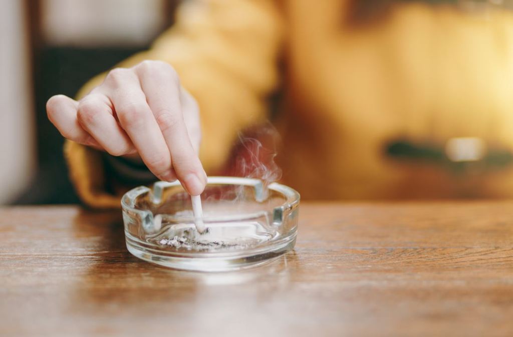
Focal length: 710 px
From the lens, the glass ashtray is about 39 cm away.
The estimated length of the ashtray base is 9 cm.
The distance separating the ashtray rim seen at (215, 181) and the glass ashtray seen at (224, 218) is roughly 12 cm.
The longest visible dimension of the glass ashtray is 10 cm.
The physical length of the ashtray rim comes to roughly 12 cm.
Between the ashtray base and the ashtray rim, the nearer to the camera turns out to be the ashtray base.
